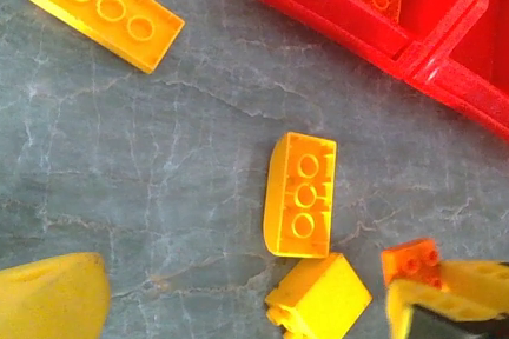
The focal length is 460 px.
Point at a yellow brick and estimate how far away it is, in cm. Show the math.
Pixel: (322, 296)
Edge pixels: (285, 338), (353, 270)
Span in the image = sqrt((353 - 285)**2 + (338 - 270)**2) = 96 px
True span ~ 4.9 cm
Depth = focal length * true span / span in the image = 460 * 4.9 / 96 = 23.5 cm
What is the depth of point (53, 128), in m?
0.208
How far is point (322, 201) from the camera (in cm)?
25.5
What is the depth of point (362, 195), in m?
0.297
